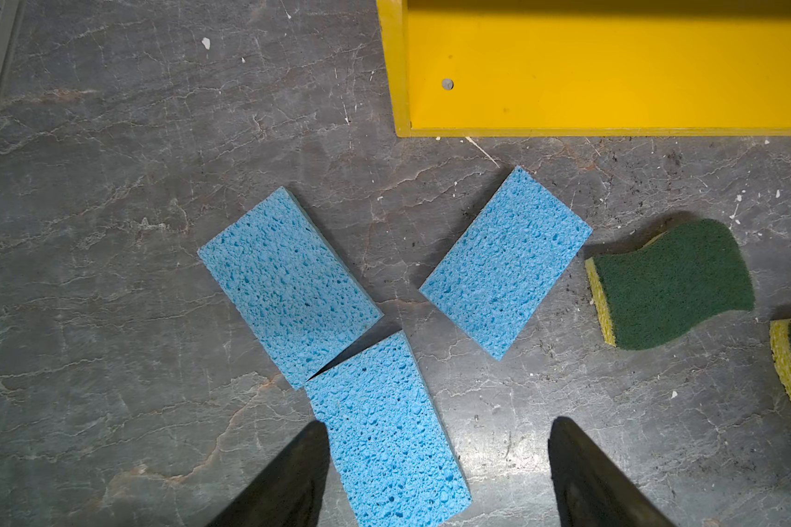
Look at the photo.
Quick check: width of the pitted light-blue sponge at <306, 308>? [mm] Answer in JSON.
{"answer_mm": 76}

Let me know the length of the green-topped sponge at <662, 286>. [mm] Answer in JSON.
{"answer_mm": 113}

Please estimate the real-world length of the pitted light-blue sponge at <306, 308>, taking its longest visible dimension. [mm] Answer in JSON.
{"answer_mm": 118}

